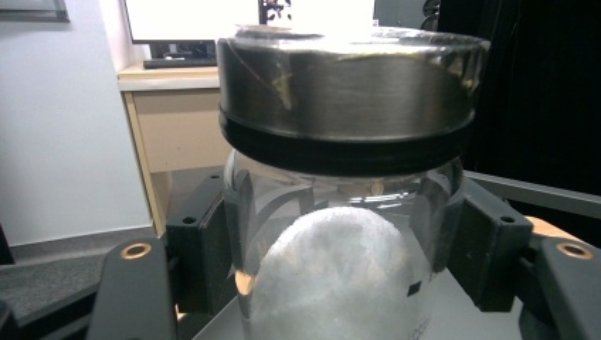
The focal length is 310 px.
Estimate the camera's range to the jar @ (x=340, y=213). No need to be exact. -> Approximately 6 cm
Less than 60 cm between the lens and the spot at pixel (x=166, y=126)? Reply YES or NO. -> NO
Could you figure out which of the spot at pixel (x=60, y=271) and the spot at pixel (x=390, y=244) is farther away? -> The spot at pixel (x=60, y=271)
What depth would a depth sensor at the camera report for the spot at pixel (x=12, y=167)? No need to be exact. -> Approximately 107 cm
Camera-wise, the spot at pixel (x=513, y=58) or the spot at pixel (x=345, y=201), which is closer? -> The spot at pixel (x=345, y=201)
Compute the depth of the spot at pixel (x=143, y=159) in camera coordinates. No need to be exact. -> Approximately 121 cm
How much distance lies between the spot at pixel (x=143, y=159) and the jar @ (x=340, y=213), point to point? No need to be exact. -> Approximately 131 cm
